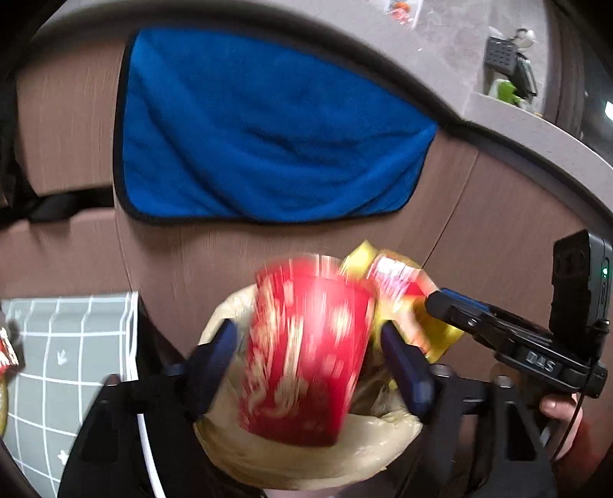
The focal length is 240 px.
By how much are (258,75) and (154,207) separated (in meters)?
0.134

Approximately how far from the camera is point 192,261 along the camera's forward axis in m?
0.226

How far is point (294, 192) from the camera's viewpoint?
8.86 inches

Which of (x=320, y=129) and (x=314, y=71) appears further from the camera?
(x=320, y=129)

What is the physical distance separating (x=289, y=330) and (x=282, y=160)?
0.527 feet

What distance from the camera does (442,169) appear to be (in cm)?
30.9

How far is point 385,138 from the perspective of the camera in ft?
0.766

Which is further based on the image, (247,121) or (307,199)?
(307,199)

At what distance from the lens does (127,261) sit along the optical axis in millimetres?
186

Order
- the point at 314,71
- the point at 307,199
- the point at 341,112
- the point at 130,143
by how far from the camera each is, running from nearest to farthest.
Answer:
the point at 130,143 → the point at 314,71 → the point at 341,112 → the point at 307,199

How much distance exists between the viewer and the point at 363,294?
10.0 centimetres

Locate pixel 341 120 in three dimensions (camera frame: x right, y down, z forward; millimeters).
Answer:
(32, -132, 196)

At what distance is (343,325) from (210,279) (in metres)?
0.204

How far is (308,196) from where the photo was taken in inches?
9.27

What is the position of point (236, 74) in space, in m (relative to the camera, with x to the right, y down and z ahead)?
(-0.053, -0.139, 0.132)

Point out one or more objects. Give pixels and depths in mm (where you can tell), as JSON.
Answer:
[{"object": "red cup", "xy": [307, 360], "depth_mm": 83}, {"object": "bin bag", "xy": [307, 456], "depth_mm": 126}, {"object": "counter", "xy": [544, 142]}, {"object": "grey grid mat", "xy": [73, 345]}, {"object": "blue towel", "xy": [268, 130], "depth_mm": 174}, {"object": "yellow snack packet", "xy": [402, 299]}]

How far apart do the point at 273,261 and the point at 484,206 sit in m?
0.303

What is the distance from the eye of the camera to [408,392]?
0.067m
